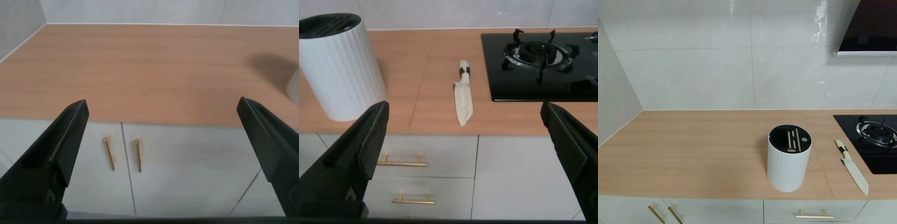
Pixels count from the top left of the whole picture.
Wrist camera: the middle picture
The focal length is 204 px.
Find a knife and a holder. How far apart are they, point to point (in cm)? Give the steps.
Knife: at (463, 101), depth ≈ 49.7 cm
Holder: at (334, 65), depth ≈ 38.2 cm
Difference in the image plane ≈ 25.9 cm
Depth difference = 49.7 - 38.2 = 11.5 cm
Total distance = √(difference in the image plane² + depth difference²) = √(25.9² + 11.5²) = 28.3 cm
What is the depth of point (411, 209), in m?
0.884
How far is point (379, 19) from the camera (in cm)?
87.8
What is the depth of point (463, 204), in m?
0.831
